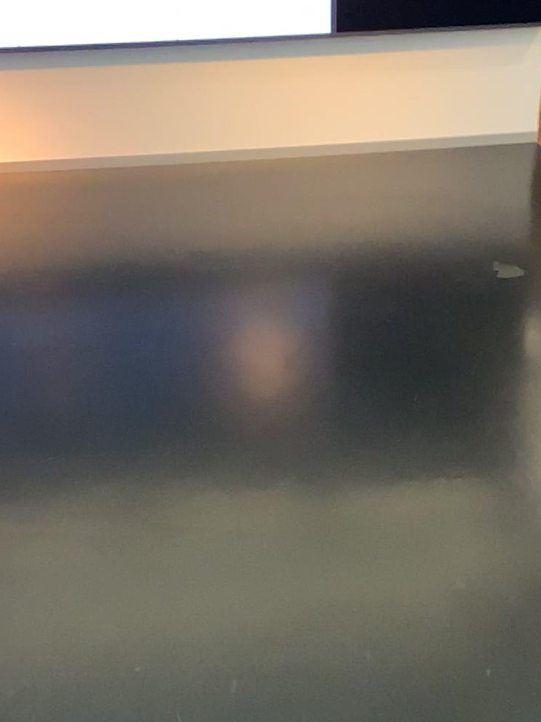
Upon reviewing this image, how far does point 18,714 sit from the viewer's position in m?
3.49

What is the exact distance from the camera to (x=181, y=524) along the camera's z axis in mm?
4336

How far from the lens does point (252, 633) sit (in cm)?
380

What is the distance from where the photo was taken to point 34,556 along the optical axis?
13.7 feet

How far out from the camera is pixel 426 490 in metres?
4.50

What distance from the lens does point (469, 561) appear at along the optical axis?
13.5ft
